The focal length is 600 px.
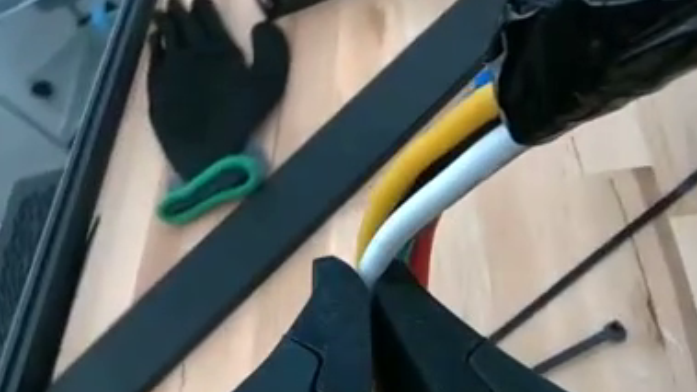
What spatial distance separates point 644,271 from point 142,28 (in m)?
0.438

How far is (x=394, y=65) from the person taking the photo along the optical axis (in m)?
0.401

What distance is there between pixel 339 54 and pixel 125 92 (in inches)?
7.25

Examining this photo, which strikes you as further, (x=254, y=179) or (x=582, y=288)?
(x=254, y=179)

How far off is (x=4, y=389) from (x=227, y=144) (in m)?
0.205

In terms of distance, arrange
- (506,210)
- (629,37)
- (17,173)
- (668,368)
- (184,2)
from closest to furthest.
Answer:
1. (629,37)
2. (668,368)
3. (506,210)
4. (184,2)
5. (17,173)

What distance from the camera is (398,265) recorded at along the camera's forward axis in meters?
0.103

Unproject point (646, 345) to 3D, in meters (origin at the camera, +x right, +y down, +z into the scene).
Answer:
(0.133, 0.067, 0.272)

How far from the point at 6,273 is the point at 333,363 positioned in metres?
0.883

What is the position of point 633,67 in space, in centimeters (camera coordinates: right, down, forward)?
(3.5, -1.6, 7.4)

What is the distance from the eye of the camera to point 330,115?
1.326ft

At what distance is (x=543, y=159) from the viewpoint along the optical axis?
0.339 meters

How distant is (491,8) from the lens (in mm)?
402

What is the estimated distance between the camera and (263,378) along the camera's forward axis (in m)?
0.065

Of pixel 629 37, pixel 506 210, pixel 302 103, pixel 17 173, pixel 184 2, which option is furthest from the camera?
pixel 17 173

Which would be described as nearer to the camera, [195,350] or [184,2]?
[195,350]

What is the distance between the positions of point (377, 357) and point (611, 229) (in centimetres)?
25.1

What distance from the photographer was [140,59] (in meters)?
0.499

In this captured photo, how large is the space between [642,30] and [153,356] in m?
0.322

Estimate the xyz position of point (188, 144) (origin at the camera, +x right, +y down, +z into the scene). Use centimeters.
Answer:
(-11.2, -3.6, 41.2)

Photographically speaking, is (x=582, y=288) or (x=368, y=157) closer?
(x=582, y=288)

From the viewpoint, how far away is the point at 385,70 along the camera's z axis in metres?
0.401

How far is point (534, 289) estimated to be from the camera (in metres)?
0.301
